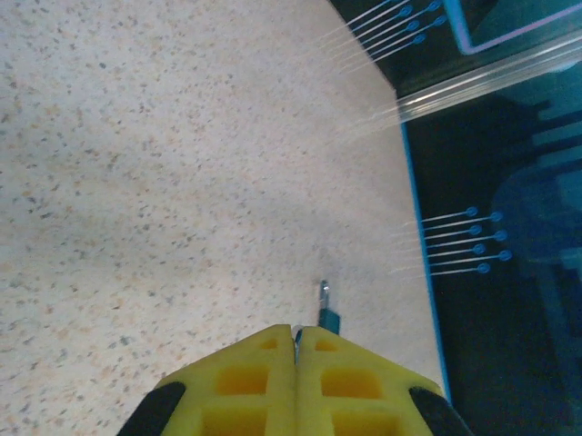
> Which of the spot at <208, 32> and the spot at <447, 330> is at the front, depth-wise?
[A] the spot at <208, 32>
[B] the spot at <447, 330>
[A] the spot at <208, 32>
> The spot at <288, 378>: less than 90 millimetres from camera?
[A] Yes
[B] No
[A] Yes
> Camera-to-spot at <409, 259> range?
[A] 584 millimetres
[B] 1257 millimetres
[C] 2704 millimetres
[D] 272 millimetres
[A] 584 millimetres
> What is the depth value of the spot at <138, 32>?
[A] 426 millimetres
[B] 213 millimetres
[B] 213 millimetres
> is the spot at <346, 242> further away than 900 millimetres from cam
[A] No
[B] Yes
[A] No
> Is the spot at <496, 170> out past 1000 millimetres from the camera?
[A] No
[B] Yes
[A] No
